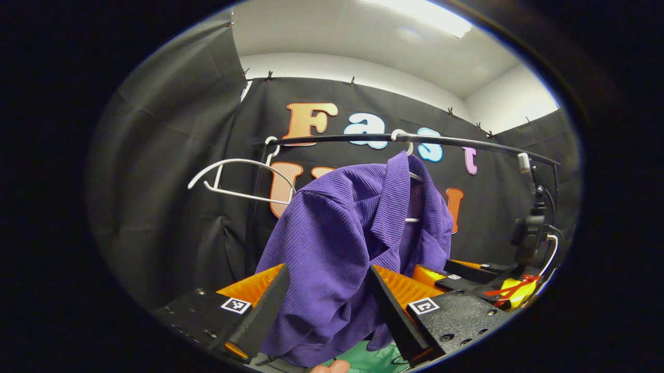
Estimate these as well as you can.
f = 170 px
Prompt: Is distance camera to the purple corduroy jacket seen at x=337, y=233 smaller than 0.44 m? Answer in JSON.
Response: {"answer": true}

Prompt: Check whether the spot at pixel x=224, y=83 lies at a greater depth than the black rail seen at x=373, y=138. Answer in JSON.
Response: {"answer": true}

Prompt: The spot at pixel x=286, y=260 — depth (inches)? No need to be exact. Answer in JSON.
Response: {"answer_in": 7}

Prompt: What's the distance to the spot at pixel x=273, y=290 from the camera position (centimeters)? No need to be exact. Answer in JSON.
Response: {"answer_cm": 10}

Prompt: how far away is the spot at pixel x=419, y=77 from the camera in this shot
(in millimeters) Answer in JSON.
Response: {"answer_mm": 1733}

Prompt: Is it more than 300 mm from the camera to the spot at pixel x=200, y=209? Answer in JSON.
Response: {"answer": true}

